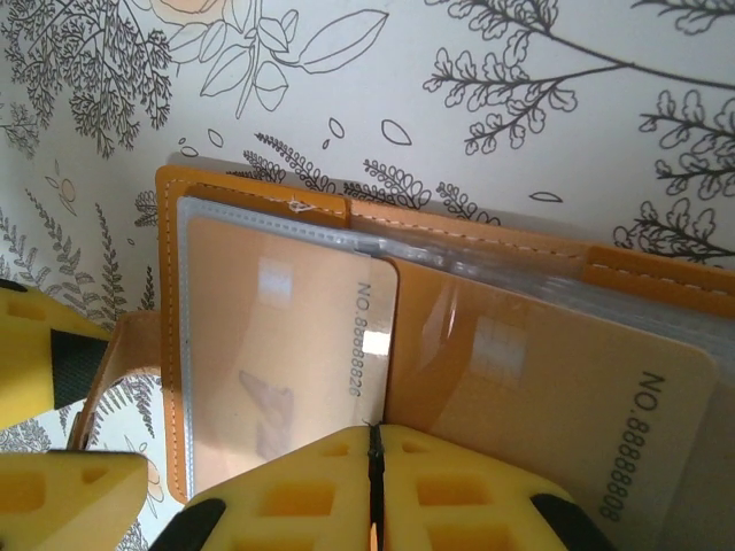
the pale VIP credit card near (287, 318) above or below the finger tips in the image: Above.
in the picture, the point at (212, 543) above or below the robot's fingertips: Below.
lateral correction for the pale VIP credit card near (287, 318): Left.
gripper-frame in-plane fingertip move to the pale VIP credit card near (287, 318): Left: 19 mm and up: 22 mm.
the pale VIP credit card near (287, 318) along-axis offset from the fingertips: 14 mm.
